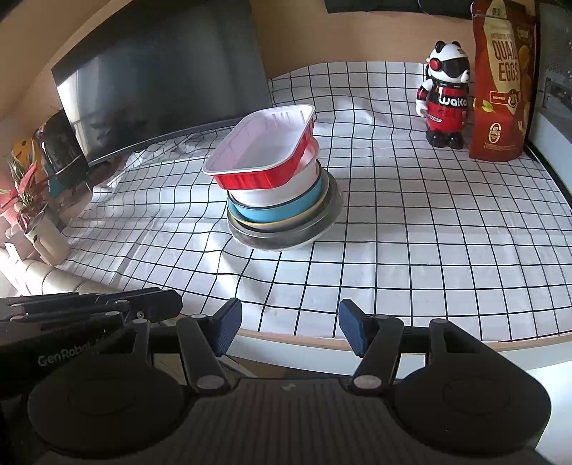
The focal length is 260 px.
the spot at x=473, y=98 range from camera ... 41.5 cm
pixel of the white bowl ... x=272, y=195
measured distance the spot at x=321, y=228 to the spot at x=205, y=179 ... 30.6 cm
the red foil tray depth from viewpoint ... 38.4 cm
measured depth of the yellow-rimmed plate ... 35.5 cm
